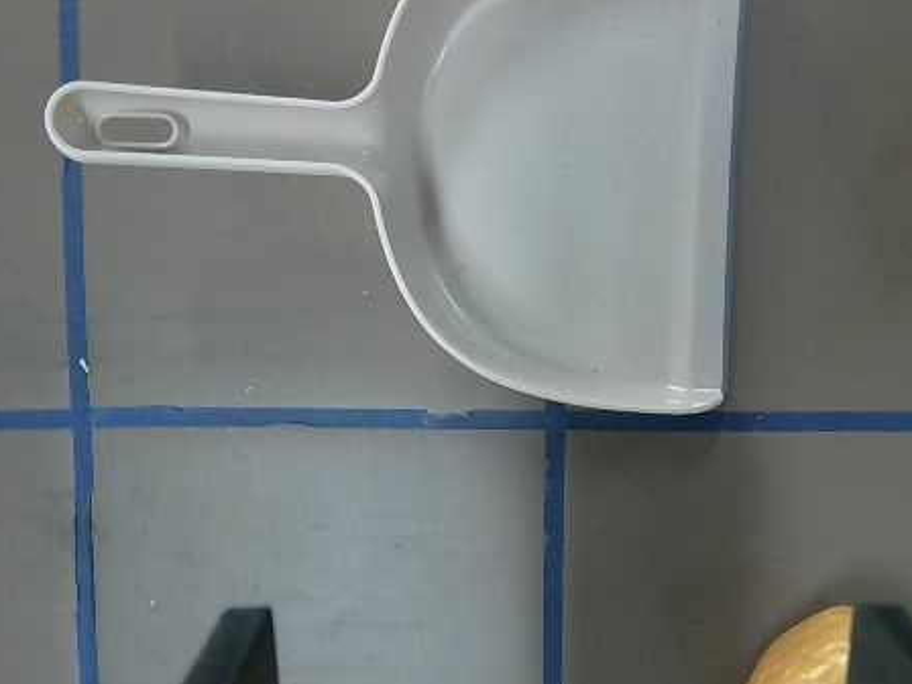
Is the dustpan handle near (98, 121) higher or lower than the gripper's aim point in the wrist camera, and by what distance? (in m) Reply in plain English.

From the hand camera's perspective, the dustpan handle is offset from the gripper centerline by 0.103 m up.

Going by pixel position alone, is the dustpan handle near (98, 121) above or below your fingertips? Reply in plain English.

In the 2D image, the dustpan handle near (98, 121) is above the fingertips.

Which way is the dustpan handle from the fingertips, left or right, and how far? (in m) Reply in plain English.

The arm's lateral step to align the jaws with the dustpan handle is 0.176 m to the left.

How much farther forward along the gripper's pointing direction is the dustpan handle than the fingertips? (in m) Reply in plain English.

The forward distance from the fingertips along the gripper's axis to the dustpan handle is 0.247 m.

